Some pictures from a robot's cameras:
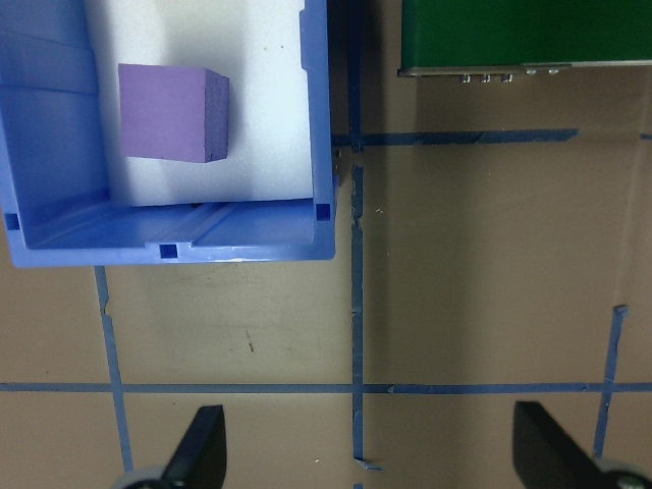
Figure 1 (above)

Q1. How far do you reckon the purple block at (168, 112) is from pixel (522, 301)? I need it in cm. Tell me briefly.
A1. Roughly 33.2cm in a straight line.

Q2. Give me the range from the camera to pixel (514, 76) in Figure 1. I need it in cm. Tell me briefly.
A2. 37.7cm, roughly.

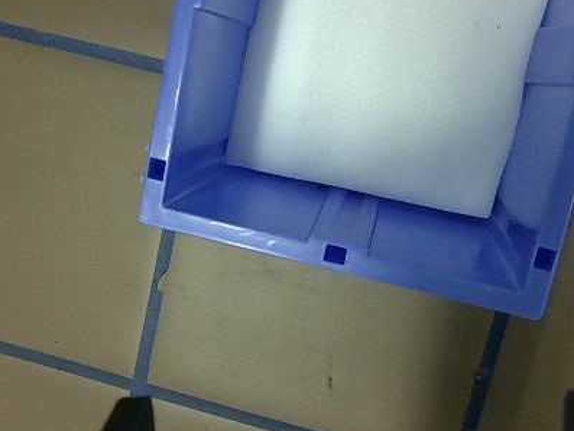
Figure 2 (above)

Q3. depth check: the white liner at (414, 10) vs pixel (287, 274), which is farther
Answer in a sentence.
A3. It would be pixel (287, 274).

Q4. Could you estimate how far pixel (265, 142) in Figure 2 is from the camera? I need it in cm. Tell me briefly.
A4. About 42.5cm.

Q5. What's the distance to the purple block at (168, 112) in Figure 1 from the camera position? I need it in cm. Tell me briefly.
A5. 31.2cm from the camera.

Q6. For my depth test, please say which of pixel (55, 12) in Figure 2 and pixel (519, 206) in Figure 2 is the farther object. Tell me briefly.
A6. Pixel (55, 12) in Figure 2, I'd say.

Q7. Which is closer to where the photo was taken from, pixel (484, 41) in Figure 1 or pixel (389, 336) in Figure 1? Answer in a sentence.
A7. Pixel (484, 41) in Figure 1 sits closer.

